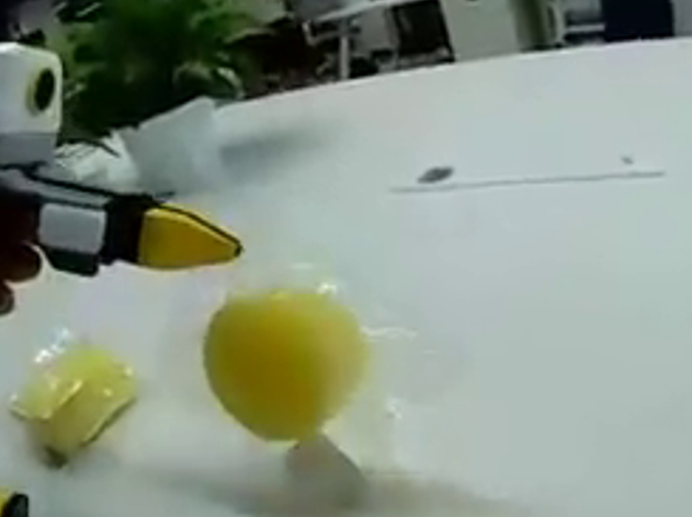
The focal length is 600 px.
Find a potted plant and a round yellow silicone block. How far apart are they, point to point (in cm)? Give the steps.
Potted plant: at (148, 52), depth ≈ 78.0 cm
Round yellow silicone block: at (281, 348), depth ≈ 27.4 cm
Difference across the image ≈ 43.1 cm
Depth difference = 78.0 - 27.4 = 50.6 cm
Total distance = sqrt(difference across the image^2 + depth difference^2) = sqrt(43.1^2 + 50.6^2) = 66.5 cm
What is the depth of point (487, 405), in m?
0.330
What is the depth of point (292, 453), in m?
0.335
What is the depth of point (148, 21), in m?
0.763
